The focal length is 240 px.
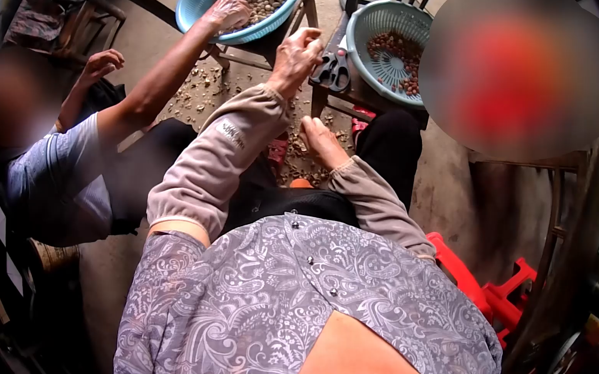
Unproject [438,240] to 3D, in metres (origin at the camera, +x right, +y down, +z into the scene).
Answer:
(0.564, 0.210, 0.827)

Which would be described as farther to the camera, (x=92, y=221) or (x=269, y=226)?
(x=92, y=221)

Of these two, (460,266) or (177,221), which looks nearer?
(177,221)

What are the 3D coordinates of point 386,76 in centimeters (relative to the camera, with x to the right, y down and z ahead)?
(21.6, -27.0, 51.1)

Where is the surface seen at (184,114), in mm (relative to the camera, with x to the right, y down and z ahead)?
(-497, -319, 912)

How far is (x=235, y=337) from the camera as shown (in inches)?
6.35

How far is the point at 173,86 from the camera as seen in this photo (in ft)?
1.25

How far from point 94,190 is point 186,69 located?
415 millimetres

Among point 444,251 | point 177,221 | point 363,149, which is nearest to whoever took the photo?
point 177,221

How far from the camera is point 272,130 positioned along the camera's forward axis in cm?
35.7

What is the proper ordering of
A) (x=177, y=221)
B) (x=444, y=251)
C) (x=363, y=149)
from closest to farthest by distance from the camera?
(x=177, y=221) → (x=363, y=149) → (x=444, y=251)

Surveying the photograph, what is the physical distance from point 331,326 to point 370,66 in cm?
55.4

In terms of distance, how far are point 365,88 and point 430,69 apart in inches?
19.26

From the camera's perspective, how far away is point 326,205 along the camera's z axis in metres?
0.41

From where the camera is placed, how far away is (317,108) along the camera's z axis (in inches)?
28.15

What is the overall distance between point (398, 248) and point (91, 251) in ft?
4.87

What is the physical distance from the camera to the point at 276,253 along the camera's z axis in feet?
0.85

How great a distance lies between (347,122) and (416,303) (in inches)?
29.91

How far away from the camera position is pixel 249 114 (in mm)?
313

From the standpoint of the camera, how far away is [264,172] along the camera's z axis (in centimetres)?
50.4

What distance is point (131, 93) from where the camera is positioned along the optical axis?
33.0 cm

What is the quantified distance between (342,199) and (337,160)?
0.07 metres
